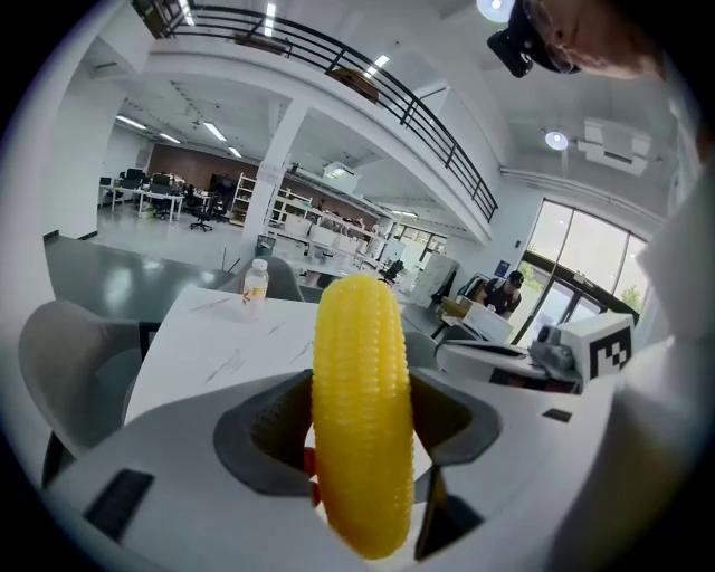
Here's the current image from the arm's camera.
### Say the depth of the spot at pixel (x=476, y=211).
3.23 metres

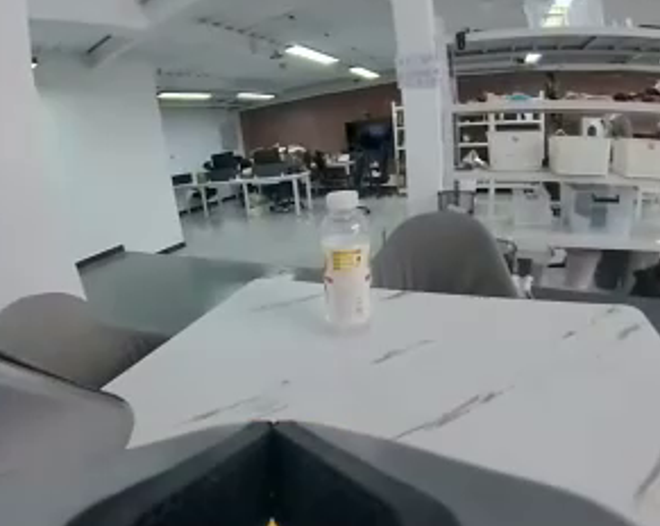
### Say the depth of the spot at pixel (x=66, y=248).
0.99 metres

